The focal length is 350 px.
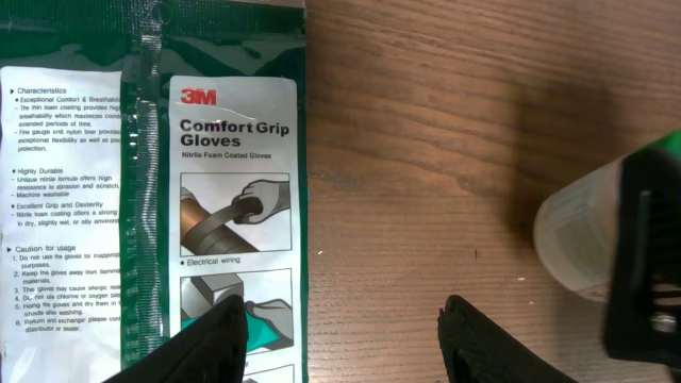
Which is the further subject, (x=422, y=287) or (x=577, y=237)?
(x=422, y=287)

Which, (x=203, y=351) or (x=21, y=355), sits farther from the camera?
(x=21, y=355)

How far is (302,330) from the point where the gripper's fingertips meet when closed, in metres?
0.089

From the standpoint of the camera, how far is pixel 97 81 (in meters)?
0.154

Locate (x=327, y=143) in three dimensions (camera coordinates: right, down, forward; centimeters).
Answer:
(-0.9, -2.7, 19.3)

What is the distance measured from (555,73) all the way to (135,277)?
27.6 centimetres

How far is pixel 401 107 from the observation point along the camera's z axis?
0.205 meters

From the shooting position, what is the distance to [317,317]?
19.1cm

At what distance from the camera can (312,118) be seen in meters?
0.191

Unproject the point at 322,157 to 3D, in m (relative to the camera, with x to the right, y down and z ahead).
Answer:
(-0.011, -0.019, 0.192)

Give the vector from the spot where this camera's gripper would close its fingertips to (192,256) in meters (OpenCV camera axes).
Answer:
(-0.068, -0.004, 0.063)

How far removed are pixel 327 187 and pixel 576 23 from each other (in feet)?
0.689

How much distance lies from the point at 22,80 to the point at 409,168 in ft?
0.628

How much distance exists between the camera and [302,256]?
0.176 m

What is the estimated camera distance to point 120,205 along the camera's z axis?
152 mm

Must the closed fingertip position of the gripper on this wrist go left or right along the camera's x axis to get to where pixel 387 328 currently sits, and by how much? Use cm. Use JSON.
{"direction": "right", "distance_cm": 2.7}

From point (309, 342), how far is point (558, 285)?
0.170m

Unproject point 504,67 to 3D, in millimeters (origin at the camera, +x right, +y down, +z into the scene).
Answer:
(105, -81, 223)

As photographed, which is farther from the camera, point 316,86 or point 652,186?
point 316,86

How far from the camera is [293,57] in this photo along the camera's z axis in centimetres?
17.9

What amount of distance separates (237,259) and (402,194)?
9.9cm

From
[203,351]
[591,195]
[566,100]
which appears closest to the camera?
[203,351]

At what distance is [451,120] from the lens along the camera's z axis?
0.697ft

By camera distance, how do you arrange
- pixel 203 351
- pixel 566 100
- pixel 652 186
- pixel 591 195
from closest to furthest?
pixel 203 351
pixel 652 186
pixel 591 195
pixel 566 100

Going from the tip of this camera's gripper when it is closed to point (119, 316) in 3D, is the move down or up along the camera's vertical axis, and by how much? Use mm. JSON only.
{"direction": "down", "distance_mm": 21}

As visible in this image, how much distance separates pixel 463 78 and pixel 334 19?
86mm

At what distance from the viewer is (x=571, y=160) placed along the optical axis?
0.235 meters
